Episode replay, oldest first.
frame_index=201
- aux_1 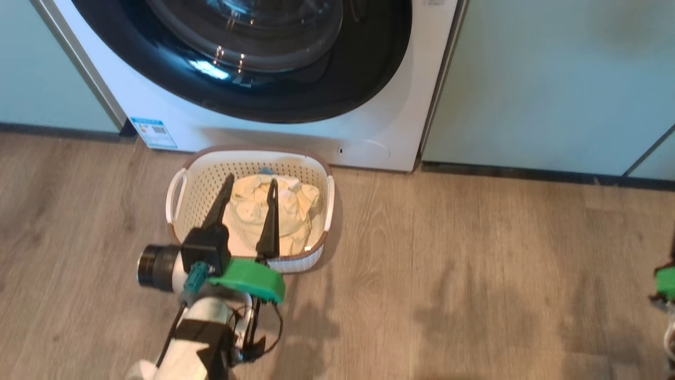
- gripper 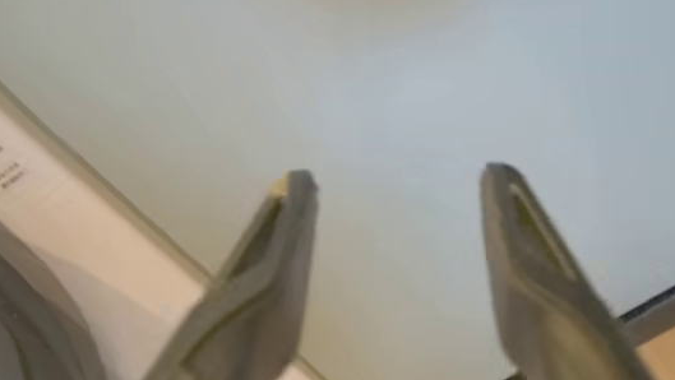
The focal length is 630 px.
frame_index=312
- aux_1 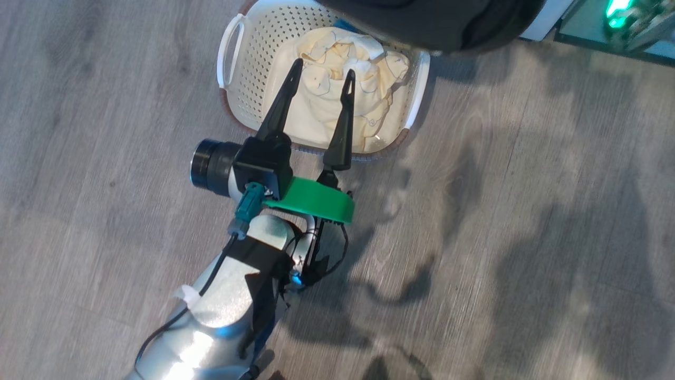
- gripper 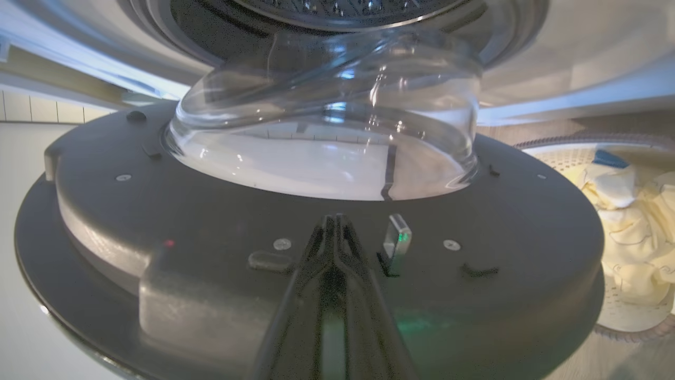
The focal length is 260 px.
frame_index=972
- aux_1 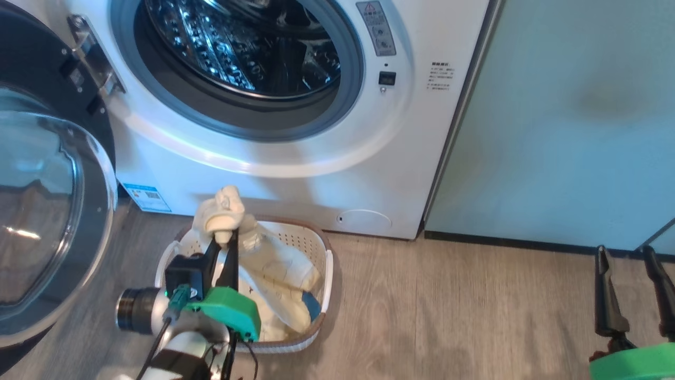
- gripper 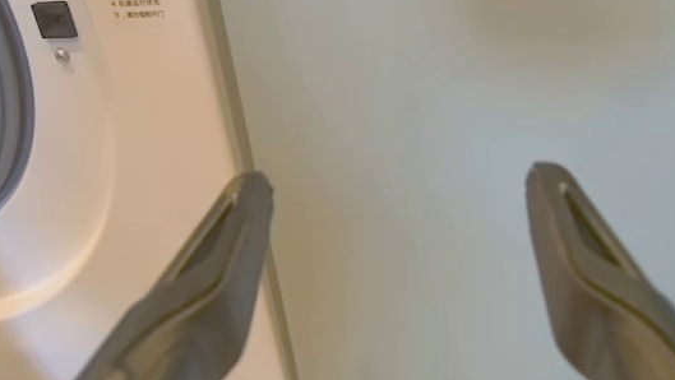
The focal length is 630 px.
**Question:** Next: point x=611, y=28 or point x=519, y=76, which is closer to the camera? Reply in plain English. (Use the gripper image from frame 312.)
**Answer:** Point x=611, y=28.

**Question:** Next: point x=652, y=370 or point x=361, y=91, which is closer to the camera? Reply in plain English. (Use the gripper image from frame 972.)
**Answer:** That's point x=652, y=370.

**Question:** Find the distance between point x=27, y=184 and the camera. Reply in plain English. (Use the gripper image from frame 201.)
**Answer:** That's 0.419 m.

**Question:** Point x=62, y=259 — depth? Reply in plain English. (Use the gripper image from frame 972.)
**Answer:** Estimated at 0.486 m.

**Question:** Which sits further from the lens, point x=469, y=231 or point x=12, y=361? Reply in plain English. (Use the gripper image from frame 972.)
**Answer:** Point x=12, y=361 is further away.

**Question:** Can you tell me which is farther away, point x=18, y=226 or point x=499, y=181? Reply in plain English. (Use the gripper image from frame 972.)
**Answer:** Point x=18, y=226, I'd say.

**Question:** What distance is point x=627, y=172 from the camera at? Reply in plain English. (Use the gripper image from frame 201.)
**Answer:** It's about 0.465 m away.

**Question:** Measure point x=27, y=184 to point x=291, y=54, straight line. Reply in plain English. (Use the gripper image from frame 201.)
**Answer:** They're about 0.188 m apart.

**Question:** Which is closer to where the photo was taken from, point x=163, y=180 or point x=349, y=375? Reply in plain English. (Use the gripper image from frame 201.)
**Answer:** Point x=163, y=180 is closer.

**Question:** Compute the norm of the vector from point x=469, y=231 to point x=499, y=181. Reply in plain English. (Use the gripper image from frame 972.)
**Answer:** ~0.041 m

